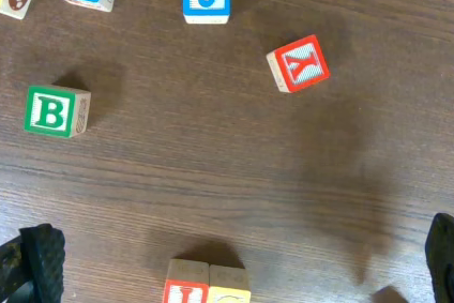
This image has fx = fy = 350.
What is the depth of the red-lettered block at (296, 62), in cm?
22.8
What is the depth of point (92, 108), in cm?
25.2
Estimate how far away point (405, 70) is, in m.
0.26
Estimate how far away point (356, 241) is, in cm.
27.7
